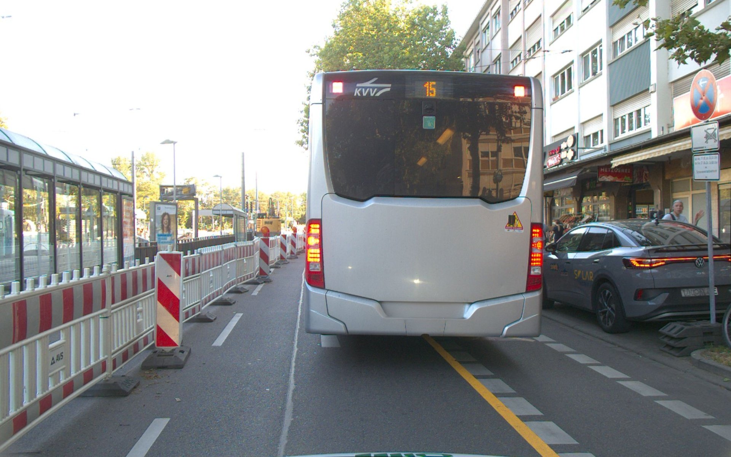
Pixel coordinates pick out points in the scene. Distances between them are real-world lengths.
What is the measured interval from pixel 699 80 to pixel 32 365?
7.75 m

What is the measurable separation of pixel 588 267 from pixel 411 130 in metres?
4.93

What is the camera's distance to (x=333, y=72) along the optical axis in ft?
20.8

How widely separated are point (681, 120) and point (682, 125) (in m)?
0.11

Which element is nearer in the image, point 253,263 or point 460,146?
point 460,146

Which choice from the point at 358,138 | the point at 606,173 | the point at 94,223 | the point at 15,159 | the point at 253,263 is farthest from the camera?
the point at 606,173

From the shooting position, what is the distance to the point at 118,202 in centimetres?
1513

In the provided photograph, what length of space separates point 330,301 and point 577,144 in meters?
22.7

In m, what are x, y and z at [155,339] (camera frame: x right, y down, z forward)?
(-2.41, 1.22, 6.88)

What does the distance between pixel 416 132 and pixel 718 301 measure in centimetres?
503

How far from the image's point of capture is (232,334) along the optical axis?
8.56 m

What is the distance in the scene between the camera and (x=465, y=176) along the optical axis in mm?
6237

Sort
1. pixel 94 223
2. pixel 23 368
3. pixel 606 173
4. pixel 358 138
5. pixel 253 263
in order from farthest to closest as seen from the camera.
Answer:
pixel 606 173 > pixel 253 263 > pixel 94 223 > pixel 358 138 > pixel 23 368

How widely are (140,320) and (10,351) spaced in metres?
2.97

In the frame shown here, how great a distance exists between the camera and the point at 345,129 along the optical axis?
6.24 metres

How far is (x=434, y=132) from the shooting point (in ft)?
20.6

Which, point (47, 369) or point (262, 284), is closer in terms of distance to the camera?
point (47, 369)

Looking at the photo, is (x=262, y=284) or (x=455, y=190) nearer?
(x=455, y=190)

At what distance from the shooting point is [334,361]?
19.8 feet

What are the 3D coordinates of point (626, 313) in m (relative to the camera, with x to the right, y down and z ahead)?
(3.64, 1.21, 8.78)

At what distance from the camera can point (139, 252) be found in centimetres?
1725

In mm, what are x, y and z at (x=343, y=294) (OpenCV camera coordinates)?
(-279, 682, 6267)

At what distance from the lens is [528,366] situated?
6525mm
